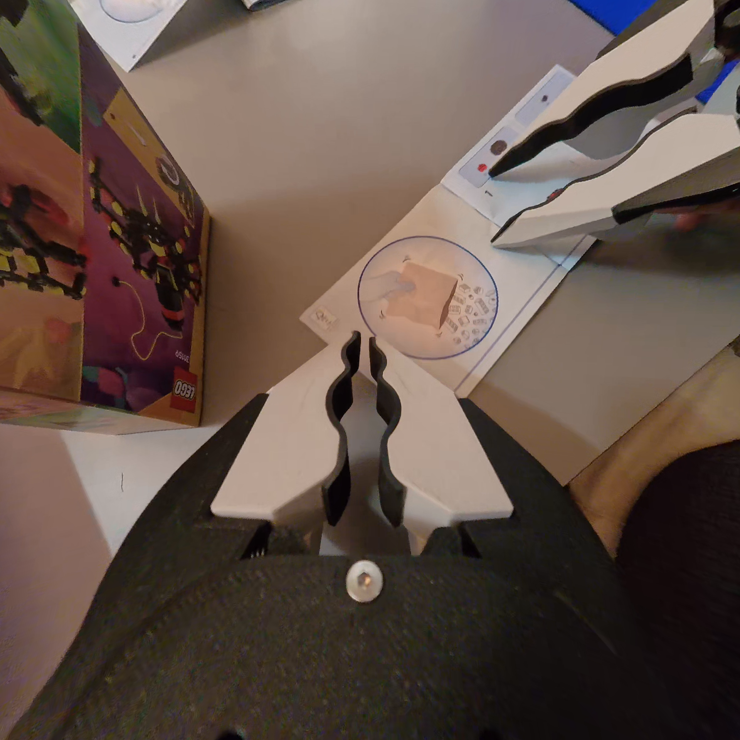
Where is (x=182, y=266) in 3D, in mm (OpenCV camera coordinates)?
(-97, -54, 160)

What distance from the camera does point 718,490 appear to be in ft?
0.55

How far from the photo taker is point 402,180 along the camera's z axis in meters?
0.21

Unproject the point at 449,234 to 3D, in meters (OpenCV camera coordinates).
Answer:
(0.052, -0.089, 0.203)

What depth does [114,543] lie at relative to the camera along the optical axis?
5.77 inches

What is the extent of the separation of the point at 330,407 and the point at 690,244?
26.5cm

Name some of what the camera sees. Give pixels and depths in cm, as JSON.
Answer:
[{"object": "open instruction booklet", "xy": [440, 304], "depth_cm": 18.8}, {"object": "colourful Lego box", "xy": [140, 260], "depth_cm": 12.9}]

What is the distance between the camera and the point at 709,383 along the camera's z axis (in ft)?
0.61

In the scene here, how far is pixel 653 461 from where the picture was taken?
19.4 cm

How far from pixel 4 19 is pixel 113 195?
0.145 feet

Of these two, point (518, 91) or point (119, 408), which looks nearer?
point (119, 408)

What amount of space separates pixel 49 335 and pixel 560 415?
0.701ft

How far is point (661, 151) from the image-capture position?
13.2cm

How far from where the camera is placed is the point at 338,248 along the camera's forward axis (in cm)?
19.8

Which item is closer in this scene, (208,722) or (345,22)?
(208,722)

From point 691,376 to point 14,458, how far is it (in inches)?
14.41

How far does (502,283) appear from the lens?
193 mm

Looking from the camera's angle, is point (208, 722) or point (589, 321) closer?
point (208, 722)
